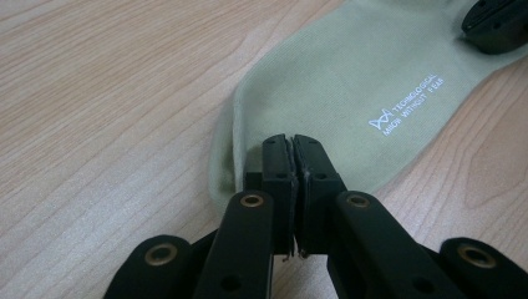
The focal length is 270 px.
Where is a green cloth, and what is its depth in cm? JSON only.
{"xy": [361, 85], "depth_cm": 11.4}
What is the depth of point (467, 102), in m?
0.134
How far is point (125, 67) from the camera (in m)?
0.129
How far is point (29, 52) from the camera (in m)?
0.128
